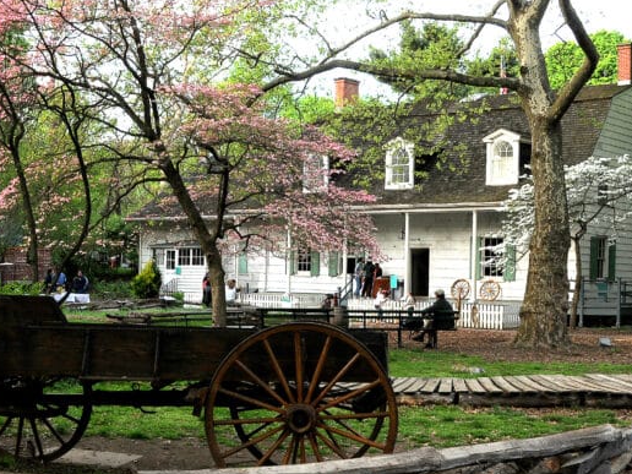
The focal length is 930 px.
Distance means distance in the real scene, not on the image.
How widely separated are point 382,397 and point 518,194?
72.5 feet

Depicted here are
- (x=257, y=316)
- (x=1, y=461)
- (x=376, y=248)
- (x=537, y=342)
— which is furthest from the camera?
(x=376, y=248)

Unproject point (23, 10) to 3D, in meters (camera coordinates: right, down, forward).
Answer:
(-5.10, -3.96, 15.76)

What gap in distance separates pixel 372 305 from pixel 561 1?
1401 cm

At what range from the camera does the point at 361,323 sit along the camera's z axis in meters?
23.9

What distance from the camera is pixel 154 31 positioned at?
53.0 ft

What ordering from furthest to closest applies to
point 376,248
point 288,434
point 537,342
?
1. point 376,248
2. point 537,342
3. point 288,434

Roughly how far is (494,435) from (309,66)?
1072 centimetres

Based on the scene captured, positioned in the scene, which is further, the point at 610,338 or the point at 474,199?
the point at 474,199

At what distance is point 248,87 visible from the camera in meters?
17.4

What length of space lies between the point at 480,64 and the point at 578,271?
7.71 metres

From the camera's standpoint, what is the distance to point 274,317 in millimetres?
17928

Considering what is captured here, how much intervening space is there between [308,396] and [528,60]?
15.7m

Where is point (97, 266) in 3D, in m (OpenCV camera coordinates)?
(-10.66, 1.44, 44.84)

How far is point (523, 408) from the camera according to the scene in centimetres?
1143

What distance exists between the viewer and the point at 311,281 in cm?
3461

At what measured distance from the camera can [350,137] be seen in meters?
21.2

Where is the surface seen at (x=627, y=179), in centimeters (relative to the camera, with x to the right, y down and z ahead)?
(871, -164, 2691)

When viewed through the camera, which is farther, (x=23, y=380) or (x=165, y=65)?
(x=165, y=65)

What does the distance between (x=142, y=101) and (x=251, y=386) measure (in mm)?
10992

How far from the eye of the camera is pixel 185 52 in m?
16.9

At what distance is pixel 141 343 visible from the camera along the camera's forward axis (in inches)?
246
